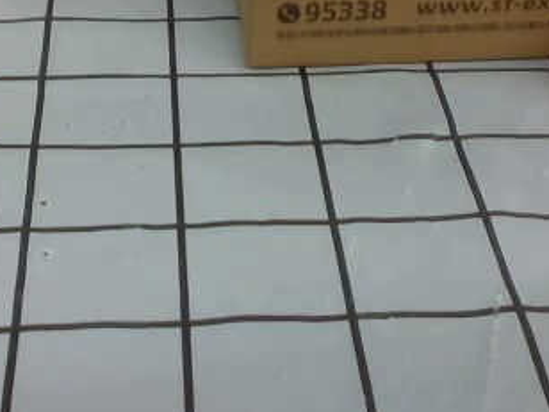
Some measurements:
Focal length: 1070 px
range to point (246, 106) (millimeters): 388
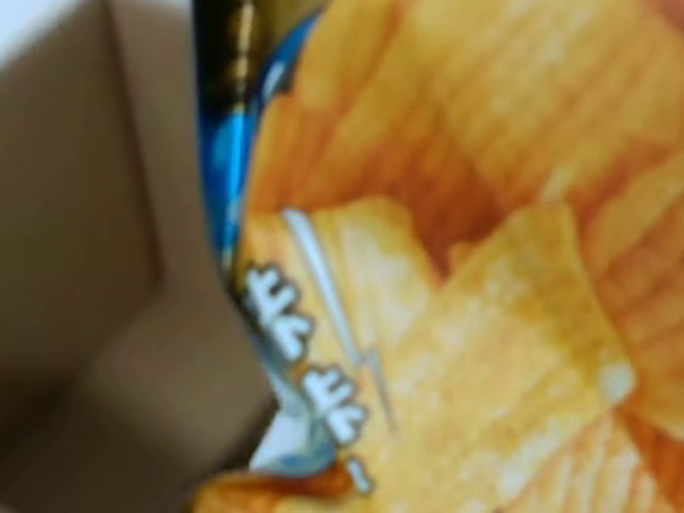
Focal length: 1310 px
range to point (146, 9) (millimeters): 468
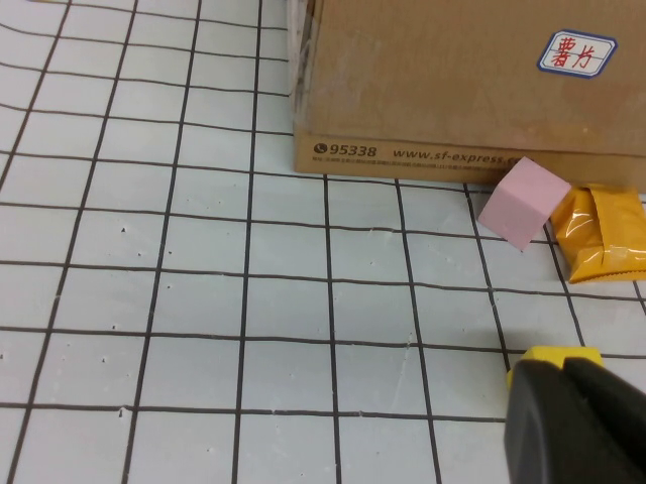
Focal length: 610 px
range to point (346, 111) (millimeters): 352
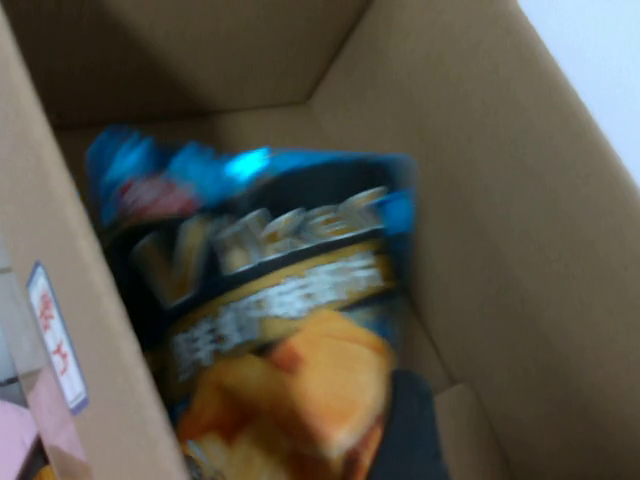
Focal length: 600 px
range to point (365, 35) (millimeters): 321
